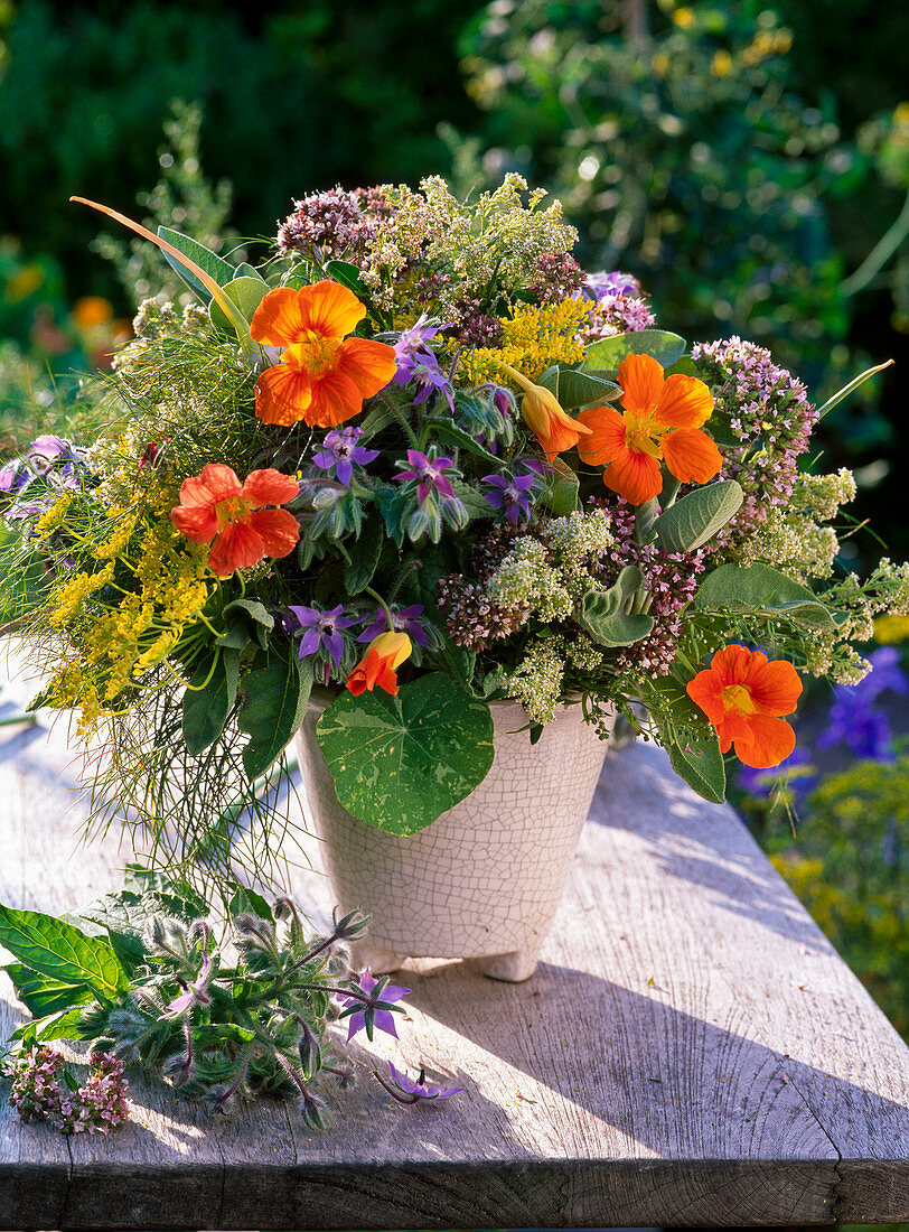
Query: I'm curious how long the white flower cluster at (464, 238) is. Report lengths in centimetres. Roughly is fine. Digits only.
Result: 9
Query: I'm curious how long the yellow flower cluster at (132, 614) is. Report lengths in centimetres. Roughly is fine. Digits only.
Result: 8
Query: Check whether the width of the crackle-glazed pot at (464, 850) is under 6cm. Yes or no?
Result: no
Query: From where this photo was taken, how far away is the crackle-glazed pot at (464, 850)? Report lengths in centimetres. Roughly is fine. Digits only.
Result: 78
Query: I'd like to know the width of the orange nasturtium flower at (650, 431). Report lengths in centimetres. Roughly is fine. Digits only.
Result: 6
